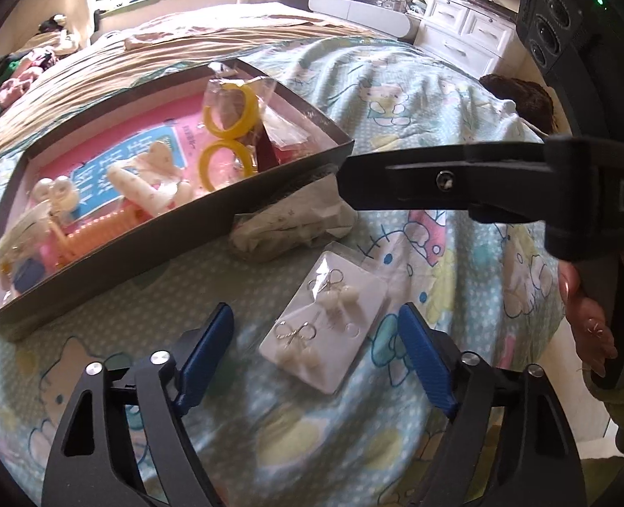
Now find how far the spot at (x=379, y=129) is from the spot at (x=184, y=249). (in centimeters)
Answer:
Around 21.2 cm
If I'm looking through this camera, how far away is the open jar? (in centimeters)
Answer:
Open jar not visible
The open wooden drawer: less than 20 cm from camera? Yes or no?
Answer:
Not visible
